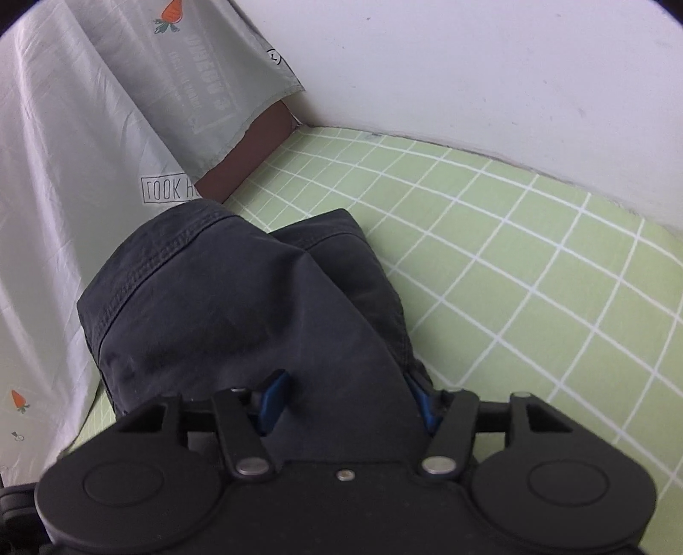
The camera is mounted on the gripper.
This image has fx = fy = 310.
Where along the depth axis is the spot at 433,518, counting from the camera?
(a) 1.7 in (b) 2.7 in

a

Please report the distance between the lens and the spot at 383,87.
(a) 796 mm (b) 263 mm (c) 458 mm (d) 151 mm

b

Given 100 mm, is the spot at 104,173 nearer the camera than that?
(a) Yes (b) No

b

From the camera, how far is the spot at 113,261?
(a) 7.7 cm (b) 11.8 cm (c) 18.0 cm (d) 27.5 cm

c

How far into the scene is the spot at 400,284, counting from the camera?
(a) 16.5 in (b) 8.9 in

b

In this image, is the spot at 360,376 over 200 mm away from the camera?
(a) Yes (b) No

b

